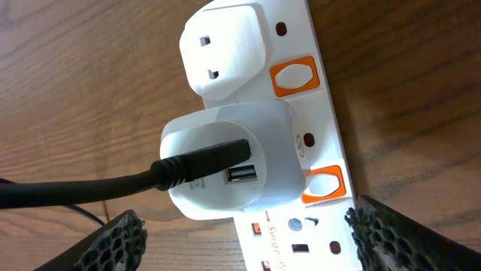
The separation between the fingertips and the white adapter at (x=263, y=184) measures 1.9 centimeters.
